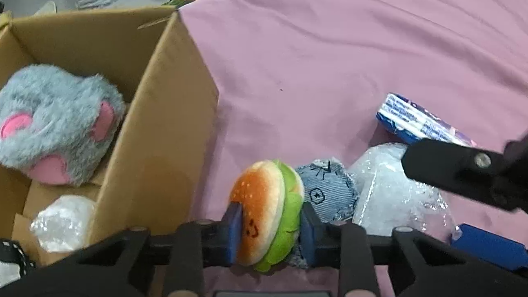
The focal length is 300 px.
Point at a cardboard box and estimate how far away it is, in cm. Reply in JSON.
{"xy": [144, 49], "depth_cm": 15.7}
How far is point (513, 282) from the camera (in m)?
0.053
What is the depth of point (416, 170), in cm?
9.9
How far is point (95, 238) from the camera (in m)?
0.087
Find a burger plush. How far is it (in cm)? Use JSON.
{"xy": [269, 189], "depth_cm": 13.2}
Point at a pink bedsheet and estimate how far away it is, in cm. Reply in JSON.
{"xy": [305, 46], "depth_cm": 23.7}
